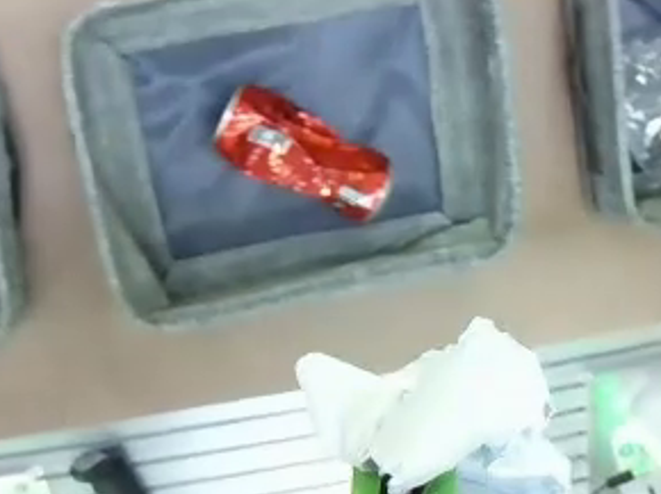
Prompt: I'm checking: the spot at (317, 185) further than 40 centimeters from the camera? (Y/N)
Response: Y

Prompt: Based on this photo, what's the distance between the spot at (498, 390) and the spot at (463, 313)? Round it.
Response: Approx. 53 centimeters

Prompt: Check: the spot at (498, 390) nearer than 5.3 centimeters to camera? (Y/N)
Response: N

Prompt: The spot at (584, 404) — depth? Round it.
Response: Approx. 85 centimeters

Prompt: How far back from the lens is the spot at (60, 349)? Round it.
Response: Approx. 62 centimeters

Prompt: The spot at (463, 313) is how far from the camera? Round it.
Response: Approx. 66 centimeters

